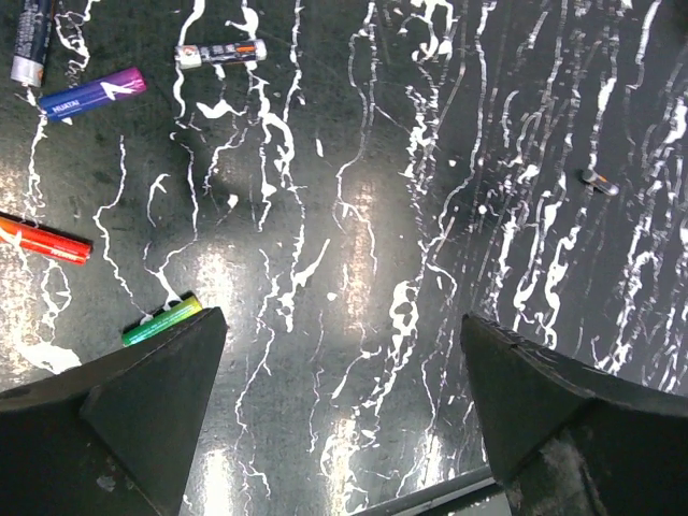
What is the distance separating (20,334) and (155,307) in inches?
2.41

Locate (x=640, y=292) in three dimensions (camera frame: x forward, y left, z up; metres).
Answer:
(0.464, -0.330, -0.035)

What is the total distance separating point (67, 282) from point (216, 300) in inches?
2.93

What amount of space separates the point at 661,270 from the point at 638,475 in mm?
522

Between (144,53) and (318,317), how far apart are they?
0.579ft

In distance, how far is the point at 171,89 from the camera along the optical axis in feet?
0.669

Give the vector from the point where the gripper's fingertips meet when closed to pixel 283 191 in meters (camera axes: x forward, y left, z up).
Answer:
(0.095, 0.034, 0.060)

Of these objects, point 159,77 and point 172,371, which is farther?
point 159,77

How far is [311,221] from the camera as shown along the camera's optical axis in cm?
25.8

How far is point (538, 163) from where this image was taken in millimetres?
335

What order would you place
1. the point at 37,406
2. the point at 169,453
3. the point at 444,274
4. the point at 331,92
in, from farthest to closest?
the point at 444,274, the point at 331,92, the point at 169,453, the point at 37,406

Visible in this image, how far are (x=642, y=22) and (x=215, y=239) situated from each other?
0.388m

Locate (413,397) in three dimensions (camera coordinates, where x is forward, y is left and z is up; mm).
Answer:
(341, -55, -110)

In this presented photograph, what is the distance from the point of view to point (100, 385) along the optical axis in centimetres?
7.7

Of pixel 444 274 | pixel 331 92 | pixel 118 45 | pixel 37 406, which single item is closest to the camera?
pixel 37 406

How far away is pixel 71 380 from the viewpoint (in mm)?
81

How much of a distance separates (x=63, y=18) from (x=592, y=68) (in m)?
0.360

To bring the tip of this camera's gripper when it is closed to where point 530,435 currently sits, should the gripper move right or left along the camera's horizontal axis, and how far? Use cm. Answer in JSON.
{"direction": "right", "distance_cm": 4.3}

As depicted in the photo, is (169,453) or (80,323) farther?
(80,323)

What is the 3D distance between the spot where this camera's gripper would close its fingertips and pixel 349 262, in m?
0.130

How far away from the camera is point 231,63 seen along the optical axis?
0.701ft

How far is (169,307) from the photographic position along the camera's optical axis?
0.760ft

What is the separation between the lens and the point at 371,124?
25.8cm

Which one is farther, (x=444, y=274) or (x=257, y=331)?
(x=444, y=274)

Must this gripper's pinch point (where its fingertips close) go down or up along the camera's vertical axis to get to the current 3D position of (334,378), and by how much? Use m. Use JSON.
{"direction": "down", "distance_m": 0.064}

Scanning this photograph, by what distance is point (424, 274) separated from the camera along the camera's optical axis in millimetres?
311

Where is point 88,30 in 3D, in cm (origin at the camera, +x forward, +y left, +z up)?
(18.3, 11.4, 10.2)
